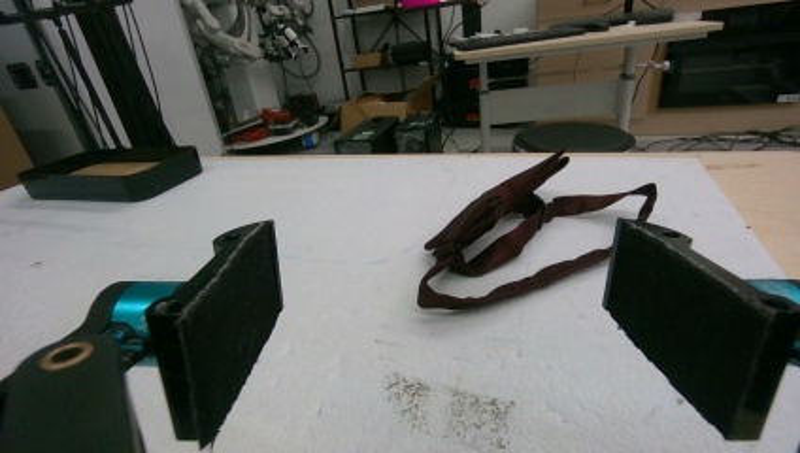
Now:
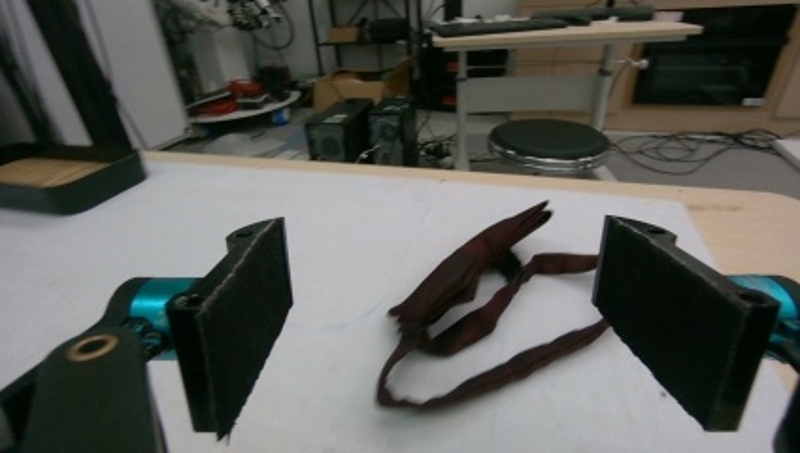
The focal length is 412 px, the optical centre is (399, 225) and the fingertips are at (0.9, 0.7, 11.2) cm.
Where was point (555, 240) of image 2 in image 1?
[574, 188]
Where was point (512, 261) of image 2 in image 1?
[534, 202]
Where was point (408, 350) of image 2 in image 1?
[444, 264]
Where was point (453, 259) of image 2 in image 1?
[481, 199]
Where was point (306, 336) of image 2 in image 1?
[354, 269]
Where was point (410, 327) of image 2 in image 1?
[445, 248]
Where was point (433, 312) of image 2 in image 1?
[464, 234]
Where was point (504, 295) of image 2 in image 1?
[529, 225]
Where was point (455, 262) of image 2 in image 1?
[483, 201]
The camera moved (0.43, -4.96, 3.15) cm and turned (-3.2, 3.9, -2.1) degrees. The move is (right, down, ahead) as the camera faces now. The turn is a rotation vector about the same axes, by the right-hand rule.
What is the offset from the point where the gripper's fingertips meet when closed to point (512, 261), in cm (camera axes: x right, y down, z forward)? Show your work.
Same point in image 1: (534, 202)
Lens distortion: small
Without the rotation = (534, 202) rotated by (3.2, -3.9, 2.1) degrees = (505, 184)
Disparity in y = 184 - 261 = -77 px
Pixels from centre = 184 - 225 = -41 px
Depth = (focal length * move down - pixels from centre * move ahead) / disparity = (412 * (-4.96) - (-41) * 3.15) / (-77) = (-2043.52 - (-129.15)) / (-77) = -1914.37 / (-77) = 24.9 cm
Right of the camera = (x - centre x) * depth / focal length = (512 - 399) * 24.9 / 412 = 6.8 cm
Down from the camera = (y - centre y) * depth / focal length = (261 - 225) * 24.9 / 412 = 2.2 cm
From the fingertips = (right, down, depth) - fingertips = (6.8, 2.2, 24.9) - (0.9, 0.7, 11.2) = (5.9, 1.5, 13.7) cm
Between the fingers? no
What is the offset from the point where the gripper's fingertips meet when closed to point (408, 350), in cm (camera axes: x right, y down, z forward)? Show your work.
Same point in image 1: (444, 264)
Lens distortion: small
Without the rotation = (444, 264) rotated by (3.2, -3.9, 2.1) degrees = (415, 242)
Disparity in y = 242 - 350 = -108 px
Pixels from centre = 242 - 225 = 17 px
Depth = (focal length * move down - pixels from centre * move ahead) / disparity = (412 * (-4.96) - 17 * 3.15) / (-108) = (-2043.52 - 53.55) / (-108) = -2097.07 / (-108) = 19.4 cm
Right of the camera = (x - centre x) * depth / focal length = (408 - 399) * 19.4 / 412 = 0.4 cm
Down from the camera = (y - centre y) * depth / focal length = (350 - 225) * 19.4 / 412 = 5.9 cm
From the fingertips = (right, down, depth) - fingertips = (0.4, 5.9, 19.4) - (0.9, 0.7, 11.2) = (-0.5, 5.2, 8.2) cm
Between the fingers? no
